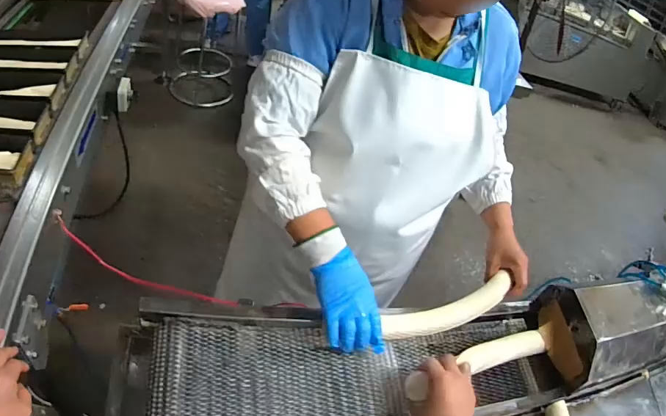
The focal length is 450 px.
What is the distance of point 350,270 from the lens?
0.652 meters

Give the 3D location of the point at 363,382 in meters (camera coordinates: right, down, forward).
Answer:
(0.056, 0.261, 0.646)

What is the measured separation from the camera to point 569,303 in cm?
74.6

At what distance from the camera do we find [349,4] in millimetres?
577

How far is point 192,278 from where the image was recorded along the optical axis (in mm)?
1742

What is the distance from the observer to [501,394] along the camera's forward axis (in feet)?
2.329

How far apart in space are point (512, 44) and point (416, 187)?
0.979 feet

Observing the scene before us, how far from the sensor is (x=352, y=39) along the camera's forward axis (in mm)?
596

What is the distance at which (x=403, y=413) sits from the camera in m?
0.628

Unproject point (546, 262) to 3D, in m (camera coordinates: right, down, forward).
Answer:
(1.193, 0.322, 2.292)

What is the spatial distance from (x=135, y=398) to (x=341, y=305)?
1.263ft

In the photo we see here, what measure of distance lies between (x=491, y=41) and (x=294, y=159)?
1.229ft

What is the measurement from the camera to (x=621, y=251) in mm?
2375

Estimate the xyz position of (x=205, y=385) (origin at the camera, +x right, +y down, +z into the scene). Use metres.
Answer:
(-0.162, 0.247, 0.568)

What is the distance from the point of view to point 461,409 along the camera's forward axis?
549mm
